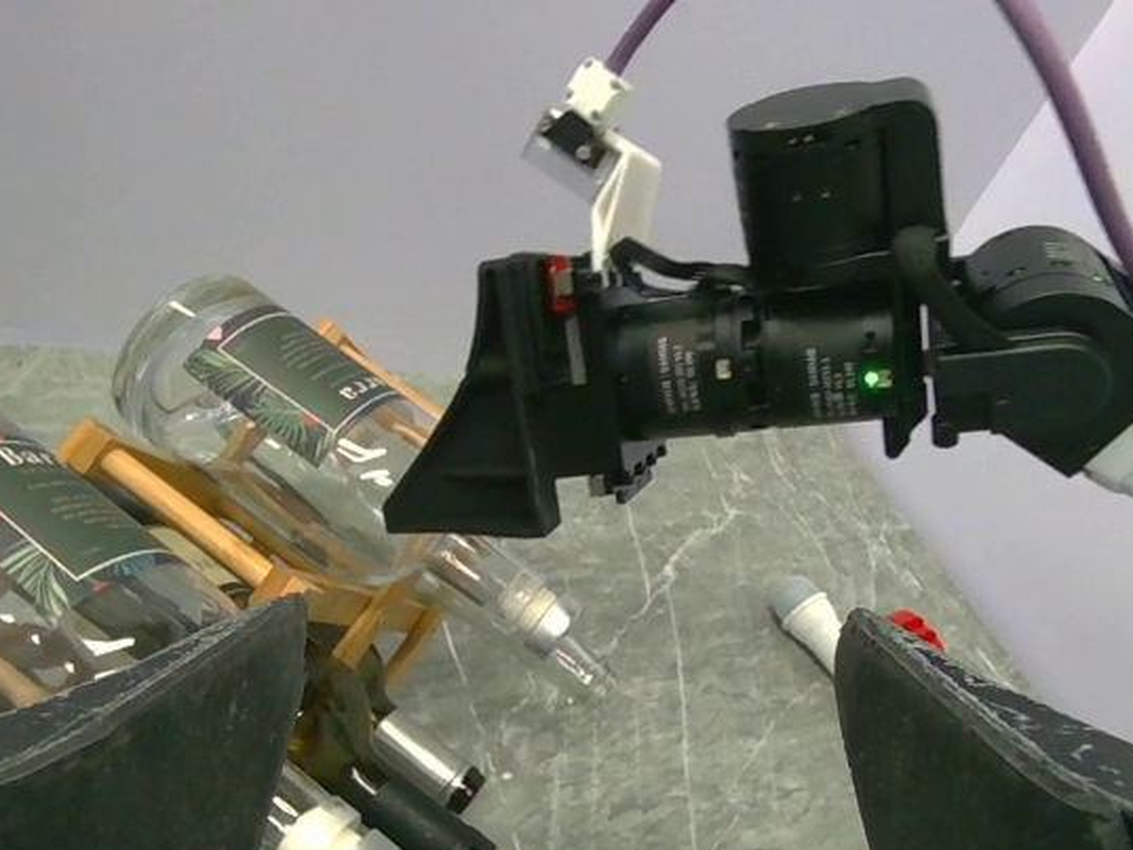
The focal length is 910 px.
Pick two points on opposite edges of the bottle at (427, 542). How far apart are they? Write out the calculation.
Physical size ≈ 31.4 cm
Edges: (145, 317), (608, 687)
Apparent size = √((608 − 145)² + (687 − 317)²) = 593 px
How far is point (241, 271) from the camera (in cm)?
78.1
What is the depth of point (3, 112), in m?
0.634
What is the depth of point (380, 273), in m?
0.829
